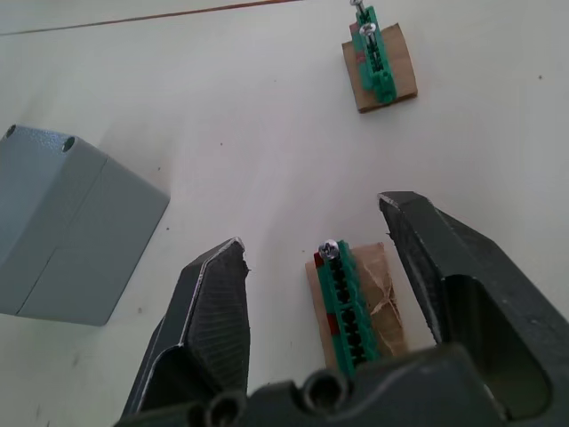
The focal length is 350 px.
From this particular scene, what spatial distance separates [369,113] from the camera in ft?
0.47

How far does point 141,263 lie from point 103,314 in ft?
0.09

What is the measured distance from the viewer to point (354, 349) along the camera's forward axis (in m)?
0.10

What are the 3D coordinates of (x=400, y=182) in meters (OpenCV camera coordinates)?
(0.042, -0.011, 0.126)

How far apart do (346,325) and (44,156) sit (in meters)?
0.14

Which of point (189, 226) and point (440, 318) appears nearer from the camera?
point (440, 318)

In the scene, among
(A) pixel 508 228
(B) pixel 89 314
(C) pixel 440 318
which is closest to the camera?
(C) pixel 440 318

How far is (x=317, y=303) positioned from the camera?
0.12 m

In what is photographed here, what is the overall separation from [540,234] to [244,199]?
108 millimetres

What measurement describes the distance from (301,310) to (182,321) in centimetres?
6.1

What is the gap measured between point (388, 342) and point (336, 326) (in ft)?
0.05

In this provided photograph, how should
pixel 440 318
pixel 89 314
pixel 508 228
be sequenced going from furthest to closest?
pixel 89 314 > pixel 508 228 > pixel 440 318

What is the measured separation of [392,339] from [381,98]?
95mm

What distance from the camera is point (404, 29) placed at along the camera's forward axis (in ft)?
0.51

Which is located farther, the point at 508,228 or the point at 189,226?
the point at 189,226

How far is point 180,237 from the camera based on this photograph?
162 mm

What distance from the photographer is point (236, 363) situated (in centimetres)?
7.9

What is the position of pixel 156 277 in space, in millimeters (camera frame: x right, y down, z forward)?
(-59, 30, 159)

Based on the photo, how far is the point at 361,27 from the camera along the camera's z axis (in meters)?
0.14

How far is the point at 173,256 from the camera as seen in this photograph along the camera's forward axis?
15.9 centimetres

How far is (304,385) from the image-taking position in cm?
6.2

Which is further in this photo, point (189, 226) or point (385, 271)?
point (189, 226)

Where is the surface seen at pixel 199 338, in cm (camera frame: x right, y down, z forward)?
(-1.7, 2.5, 6.7)
